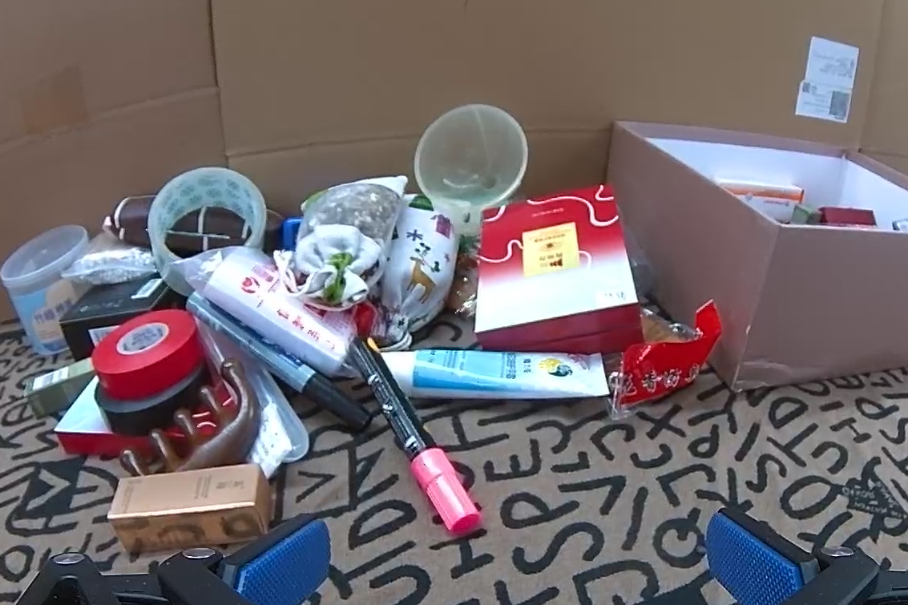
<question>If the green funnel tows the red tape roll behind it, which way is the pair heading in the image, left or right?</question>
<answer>right</answer>
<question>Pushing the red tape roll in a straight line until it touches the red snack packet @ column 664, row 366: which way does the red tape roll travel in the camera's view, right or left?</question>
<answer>right</answer>
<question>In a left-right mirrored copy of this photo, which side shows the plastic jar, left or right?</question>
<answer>right</answer>
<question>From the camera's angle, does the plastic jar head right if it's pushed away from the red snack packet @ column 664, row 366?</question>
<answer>no</answer>
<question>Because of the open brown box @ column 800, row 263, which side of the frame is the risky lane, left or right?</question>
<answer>right</answer>
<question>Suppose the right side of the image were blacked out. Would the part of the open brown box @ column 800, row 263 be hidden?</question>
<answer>yes</answer>
